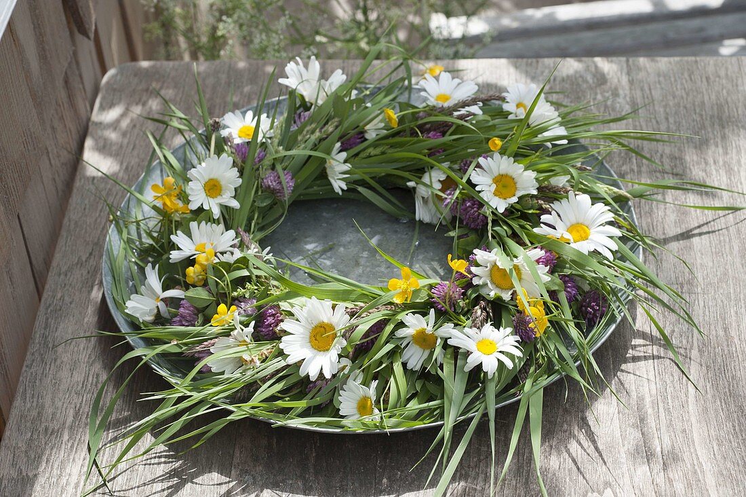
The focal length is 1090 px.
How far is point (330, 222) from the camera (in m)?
0.80
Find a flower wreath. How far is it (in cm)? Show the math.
Location: (407, 321)
Opposite edges: (111, 295), (698, 187)
Size in the image = √((698 − 111)² + (295 − 187)²) = 597 px
Actual size ≈ 39.4 cm
Distance from the camera = focal length × actual size / size in the image = 1090 × 39.4 / 597 = 71.9 cm
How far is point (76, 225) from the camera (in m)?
0.84
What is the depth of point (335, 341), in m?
0.67
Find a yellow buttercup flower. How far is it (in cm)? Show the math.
Location: (534, 312)
Opposite edges: (521, 288), (543, 333)
Size in the image = √((543 − 521)² + (333 − 288)²) = 50 px
Actual size ≈ 3.1 cm
Distance from the camera = focal length × actual size / size in the image = 1090 × 3.1 / 50 = 67.6 cm
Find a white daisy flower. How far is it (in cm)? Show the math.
Location: (581, 224)
Opposite edges: (545, 214), (620, 235)
Size in the image = √((620 − 545)² + (235 − 214)²) = 78 px
Actual size ≈ 5.2 cm
Distance from the camera = focal length × actual size / size in the image = 1090 × 5.2 / 78 = 72.7 cm
